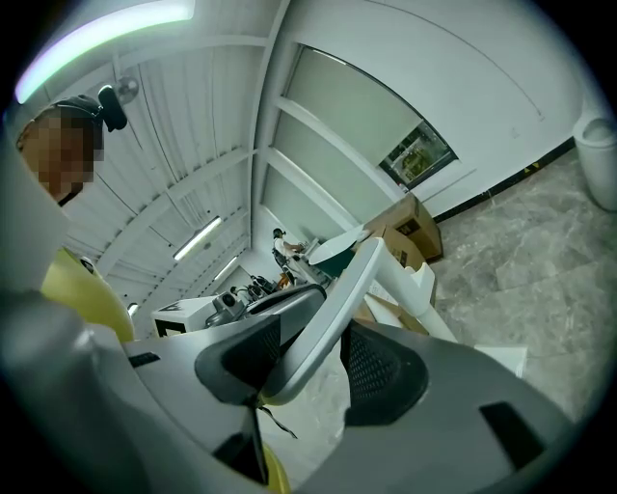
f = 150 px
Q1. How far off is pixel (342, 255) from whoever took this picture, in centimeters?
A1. About 190.4 cm.

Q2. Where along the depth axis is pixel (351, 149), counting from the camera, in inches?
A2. About 57.9 in.

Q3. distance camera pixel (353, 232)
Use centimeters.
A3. About 214.0 cm from the camera.

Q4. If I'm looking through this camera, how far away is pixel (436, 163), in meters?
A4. Pixel (436, 163) sits about 1.190 m away.

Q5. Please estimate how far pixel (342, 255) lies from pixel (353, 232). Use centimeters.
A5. Best guess: 46.4 cm.

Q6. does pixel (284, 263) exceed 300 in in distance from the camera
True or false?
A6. False.

